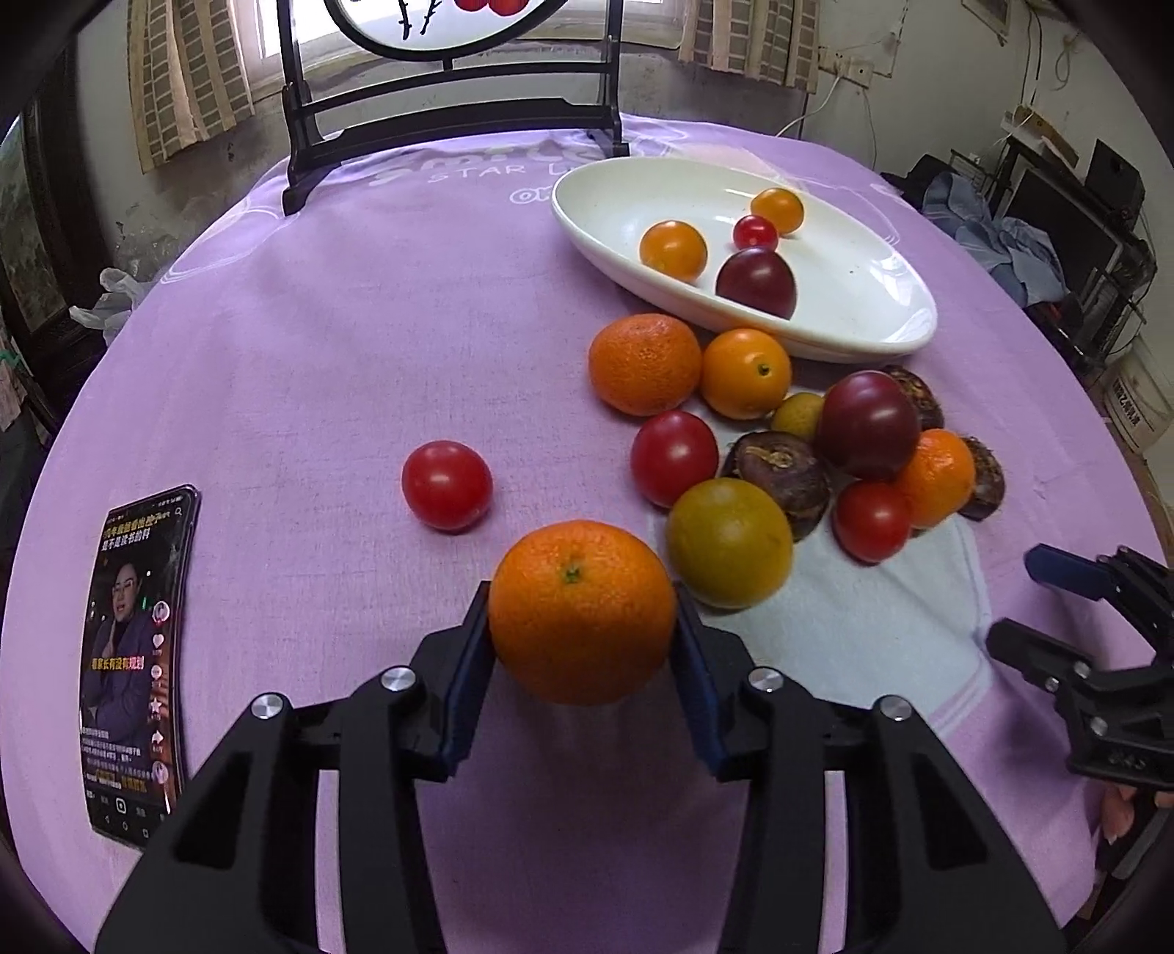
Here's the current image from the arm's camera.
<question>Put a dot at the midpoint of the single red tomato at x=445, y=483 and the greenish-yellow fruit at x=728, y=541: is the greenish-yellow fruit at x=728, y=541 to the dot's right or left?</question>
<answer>right</answer>
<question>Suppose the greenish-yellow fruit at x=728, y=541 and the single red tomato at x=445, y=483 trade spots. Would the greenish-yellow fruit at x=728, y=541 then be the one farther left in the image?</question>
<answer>yes</answer>
